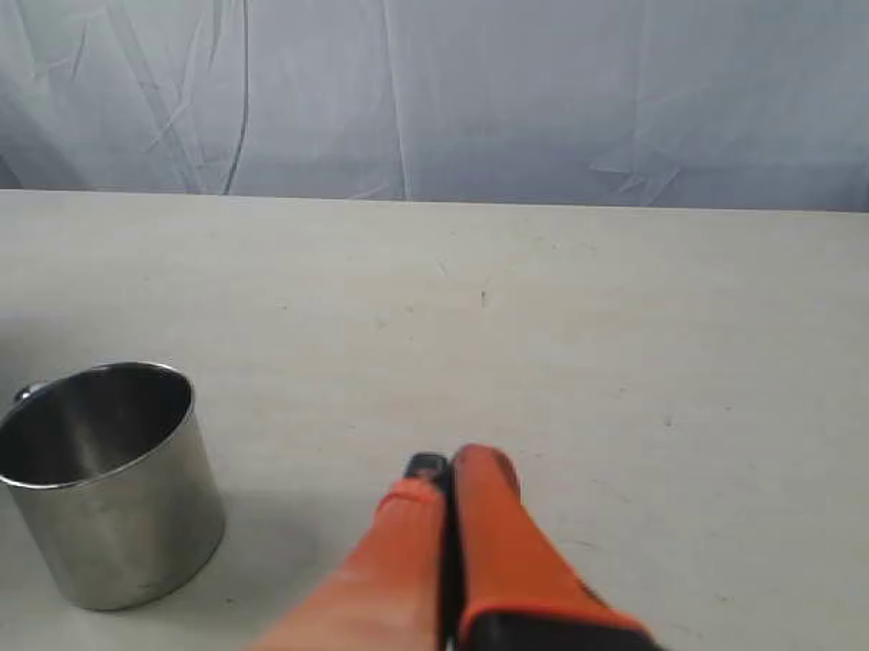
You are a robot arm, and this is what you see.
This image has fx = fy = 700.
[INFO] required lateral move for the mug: left
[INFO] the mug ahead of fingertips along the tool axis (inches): 5.4
